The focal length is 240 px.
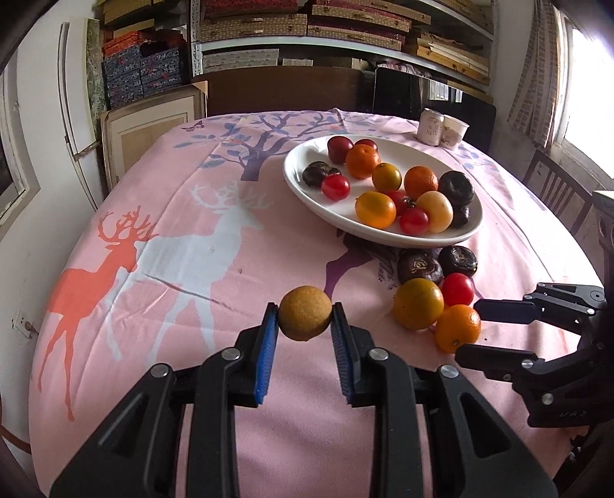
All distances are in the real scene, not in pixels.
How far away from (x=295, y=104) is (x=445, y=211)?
112.9 cm

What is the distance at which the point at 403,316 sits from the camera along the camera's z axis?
14.9 centimetres

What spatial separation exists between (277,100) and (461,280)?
1.20 m

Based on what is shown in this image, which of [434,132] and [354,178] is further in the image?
[434,132]

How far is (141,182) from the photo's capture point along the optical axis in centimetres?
28.4

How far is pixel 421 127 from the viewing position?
0.48m

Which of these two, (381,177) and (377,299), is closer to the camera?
(377,299)

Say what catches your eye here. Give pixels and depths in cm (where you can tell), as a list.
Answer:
- small tan round fruit (305,313): 10.9 cm
- wooden chair (556,187)
- pink deer-print cloth (172,248): 19.9 cm

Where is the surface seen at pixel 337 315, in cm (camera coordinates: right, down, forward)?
(1.6, 3.1, 11.1)

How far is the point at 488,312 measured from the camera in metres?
0.14

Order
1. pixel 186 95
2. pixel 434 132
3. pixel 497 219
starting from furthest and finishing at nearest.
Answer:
pixel 186 95 > pixel 434 132 > pixel 497 219

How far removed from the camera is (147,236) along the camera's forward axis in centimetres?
20.8

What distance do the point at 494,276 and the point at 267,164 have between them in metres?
0.34

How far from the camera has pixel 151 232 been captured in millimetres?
212

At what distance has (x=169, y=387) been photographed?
59 millimetres

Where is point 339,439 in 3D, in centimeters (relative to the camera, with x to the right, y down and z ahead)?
(2.1, 10.7, 10.3)

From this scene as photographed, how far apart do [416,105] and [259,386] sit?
1440 millimetres

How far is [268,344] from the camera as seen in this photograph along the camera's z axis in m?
0.09
